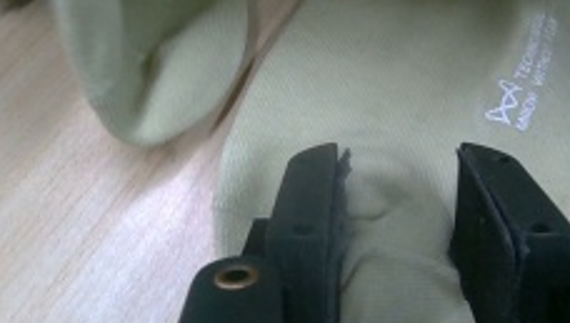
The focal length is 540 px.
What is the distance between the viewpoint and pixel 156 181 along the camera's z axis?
114 mm

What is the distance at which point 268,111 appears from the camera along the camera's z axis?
0.105 metres

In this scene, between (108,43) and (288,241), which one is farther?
(108,43)

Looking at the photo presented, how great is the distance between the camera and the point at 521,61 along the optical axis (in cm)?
11.9

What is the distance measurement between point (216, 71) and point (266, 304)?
0.209ft

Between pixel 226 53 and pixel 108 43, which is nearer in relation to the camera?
pixel 108 43

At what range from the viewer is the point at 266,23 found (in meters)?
0.135

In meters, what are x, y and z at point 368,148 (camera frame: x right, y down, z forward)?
(0.016, -0.002, 0.101)

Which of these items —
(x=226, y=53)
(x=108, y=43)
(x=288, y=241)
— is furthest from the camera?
(x=226, y=53)

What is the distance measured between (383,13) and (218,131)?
0.049 meters

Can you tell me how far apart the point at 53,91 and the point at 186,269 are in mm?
49

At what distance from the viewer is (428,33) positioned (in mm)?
122

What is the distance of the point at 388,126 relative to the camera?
105mm

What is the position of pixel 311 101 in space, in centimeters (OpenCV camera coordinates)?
(0.6, -1.2, 10.8)

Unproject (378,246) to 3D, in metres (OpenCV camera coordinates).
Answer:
(0.017, 0.015, 0.094)

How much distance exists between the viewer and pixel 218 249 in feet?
0.350

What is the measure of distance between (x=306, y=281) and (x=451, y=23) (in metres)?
0.082

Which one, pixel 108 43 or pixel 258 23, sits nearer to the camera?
pixel 108 43

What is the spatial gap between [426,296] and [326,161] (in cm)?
2.9

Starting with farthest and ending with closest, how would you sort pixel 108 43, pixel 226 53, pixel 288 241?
pixel 226 53 → pixel 108 43 → pixel 288 241

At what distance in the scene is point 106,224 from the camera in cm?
10.9

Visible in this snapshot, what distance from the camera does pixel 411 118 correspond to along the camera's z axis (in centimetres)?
10.7
